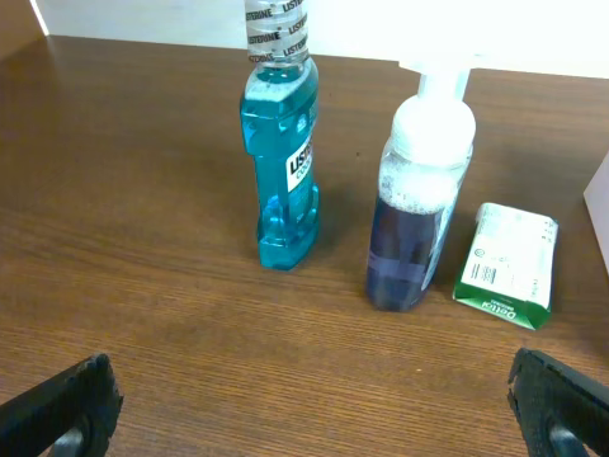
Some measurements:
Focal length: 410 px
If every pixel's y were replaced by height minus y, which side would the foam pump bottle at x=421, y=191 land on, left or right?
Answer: Right.
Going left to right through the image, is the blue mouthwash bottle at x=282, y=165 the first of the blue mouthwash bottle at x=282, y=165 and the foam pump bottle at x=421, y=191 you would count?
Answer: Yes.
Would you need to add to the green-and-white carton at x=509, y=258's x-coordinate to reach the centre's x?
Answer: No.
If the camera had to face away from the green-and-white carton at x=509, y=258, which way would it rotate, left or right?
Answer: Left.
